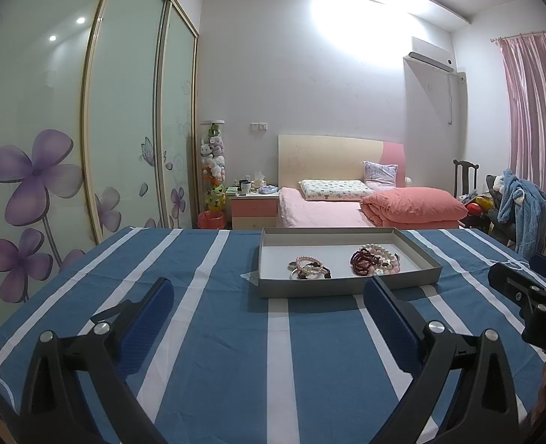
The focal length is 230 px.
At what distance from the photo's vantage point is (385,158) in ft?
7.533

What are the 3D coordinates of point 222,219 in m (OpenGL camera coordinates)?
(-0.478, 0.020, -2.147)

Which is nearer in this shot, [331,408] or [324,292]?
[331,408]

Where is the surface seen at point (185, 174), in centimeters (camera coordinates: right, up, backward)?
(-83.7, 45.3, -206.8)

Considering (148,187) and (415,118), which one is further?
(415,118)

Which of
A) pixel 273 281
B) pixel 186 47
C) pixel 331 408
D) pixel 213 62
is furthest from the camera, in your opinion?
pixel 213 62

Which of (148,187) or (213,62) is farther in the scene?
(213,62)

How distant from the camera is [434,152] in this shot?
7.699ft

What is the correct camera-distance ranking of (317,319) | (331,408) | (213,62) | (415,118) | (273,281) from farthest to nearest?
(415,118) > (213,62) > (273,281) > (317,319) > (331,408)

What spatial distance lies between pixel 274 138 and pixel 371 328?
89.35 inches

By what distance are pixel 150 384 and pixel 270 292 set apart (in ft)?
0.688

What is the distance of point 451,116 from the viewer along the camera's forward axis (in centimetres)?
219.0

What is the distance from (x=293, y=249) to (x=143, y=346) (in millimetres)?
424

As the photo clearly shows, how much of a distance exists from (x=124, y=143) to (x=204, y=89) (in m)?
1.429

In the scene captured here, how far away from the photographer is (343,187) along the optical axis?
2089 mm

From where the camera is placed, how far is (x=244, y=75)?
6.751 feet

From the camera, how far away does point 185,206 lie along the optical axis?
206.7cm

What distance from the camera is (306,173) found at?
92.12 inches

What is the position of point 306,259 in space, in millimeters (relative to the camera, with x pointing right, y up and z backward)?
(65, -73, -441)

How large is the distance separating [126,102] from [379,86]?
2.498 meters

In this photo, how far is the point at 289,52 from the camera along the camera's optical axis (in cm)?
198.2

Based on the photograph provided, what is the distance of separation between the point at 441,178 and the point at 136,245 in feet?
10.851

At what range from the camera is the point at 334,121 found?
2.244 m
